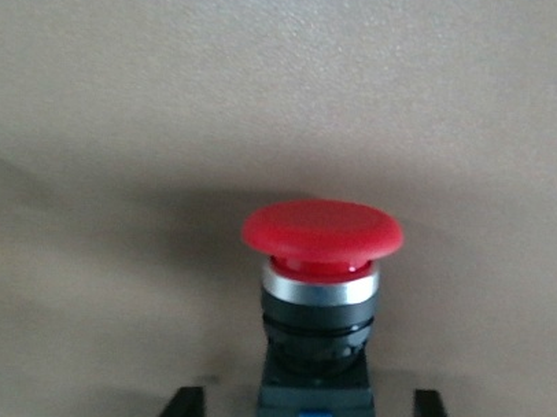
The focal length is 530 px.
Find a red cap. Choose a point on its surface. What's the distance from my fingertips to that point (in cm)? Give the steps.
Where the fingertips would meet: pixel (312, 416), depth ≈ 16.4 cm
Red cap: pixel (314, 240), depth ≈ 12.1 cm
Ahead = object depth − fingertip depth = 12.1 − 16.4 = -4.3 cm
Right of the fingertips ≈ 0.3 cm
Down from the fingertips ≈ -5.6 cm
Total distance = √(ahead² + right² + down²) = √((-4.3)² + 0.3² + (-5.6)²) = 7.1 cm
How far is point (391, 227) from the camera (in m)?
0.132
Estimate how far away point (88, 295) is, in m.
0.155
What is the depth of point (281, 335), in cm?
12.8
